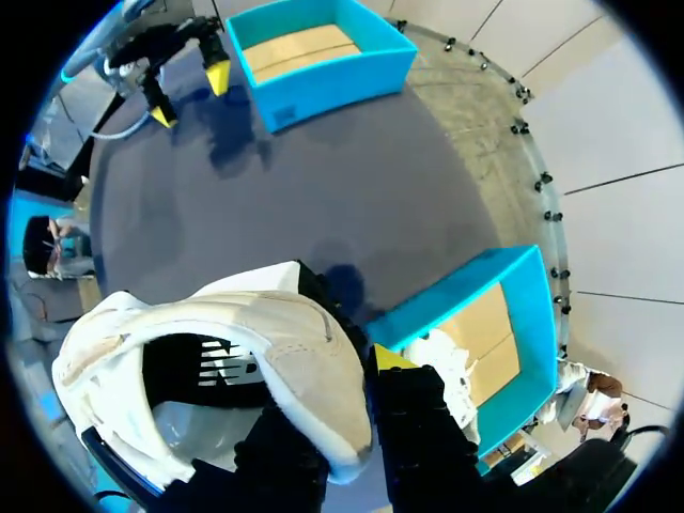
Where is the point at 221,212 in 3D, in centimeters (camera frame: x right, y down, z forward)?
(-25.1, -9.4, 35.5)

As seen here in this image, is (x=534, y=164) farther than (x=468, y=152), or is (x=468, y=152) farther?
(x=534, y=164)

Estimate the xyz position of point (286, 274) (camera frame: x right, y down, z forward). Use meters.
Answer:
(-0.041, 0.007, 0.128)

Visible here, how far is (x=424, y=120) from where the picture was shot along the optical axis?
1.326 feet

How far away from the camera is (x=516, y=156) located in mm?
1333

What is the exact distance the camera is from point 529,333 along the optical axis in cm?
36.9

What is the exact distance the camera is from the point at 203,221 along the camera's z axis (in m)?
0.350

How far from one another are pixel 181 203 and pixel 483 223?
2.067 feet

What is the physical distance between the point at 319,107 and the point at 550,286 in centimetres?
206.2

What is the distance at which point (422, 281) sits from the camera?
40.1 centimetres

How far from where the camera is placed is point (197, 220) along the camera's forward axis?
0.348 m

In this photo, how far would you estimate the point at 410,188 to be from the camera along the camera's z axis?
399 mm

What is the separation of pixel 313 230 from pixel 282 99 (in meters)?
0.237

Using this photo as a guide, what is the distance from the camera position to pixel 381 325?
348mm

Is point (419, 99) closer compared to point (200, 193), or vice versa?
point (200, 193)

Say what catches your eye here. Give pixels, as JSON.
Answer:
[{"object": "shoe", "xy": [214, 331]}]

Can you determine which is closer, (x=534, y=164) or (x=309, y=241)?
(x=309, y=241)

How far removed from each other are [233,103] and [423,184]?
457 millimetres
